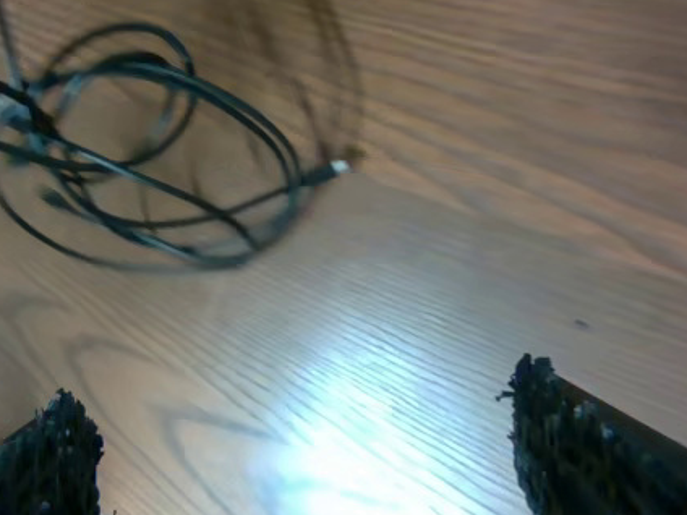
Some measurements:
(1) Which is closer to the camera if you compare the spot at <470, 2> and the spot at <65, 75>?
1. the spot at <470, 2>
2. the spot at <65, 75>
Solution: 1.
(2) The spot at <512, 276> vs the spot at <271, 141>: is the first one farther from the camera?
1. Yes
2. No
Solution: 2.
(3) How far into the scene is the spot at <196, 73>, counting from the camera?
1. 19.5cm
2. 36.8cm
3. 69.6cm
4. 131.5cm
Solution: 2.
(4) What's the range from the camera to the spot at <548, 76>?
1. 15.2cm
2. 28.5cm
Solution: 2.
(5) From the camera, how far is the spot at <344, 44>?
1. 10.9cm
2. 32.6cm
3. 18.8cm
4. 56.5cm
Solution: 2.
